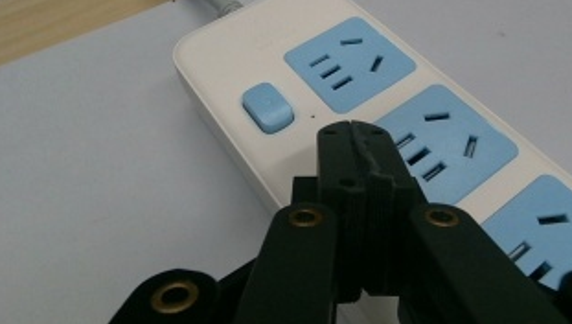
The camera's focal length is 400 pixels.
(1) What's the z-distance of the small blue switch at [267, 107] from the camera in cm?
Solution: 13
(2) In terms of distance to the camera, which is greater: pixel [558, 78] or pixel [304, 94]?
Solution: pixel [558, 78]
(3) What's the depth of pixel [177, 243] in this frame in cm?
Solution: 14
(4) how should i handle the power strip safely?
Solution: hold it by its white casing and keep fingers and metal tools out of the slots.
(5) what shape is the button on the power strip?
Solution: a rounded rectangle
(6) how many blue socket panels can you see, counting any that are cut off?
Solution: three
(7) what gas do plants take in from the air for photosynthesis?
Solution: carbon dioxide
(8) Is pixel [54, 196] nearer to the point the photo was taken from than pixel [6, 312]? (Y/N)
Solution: N
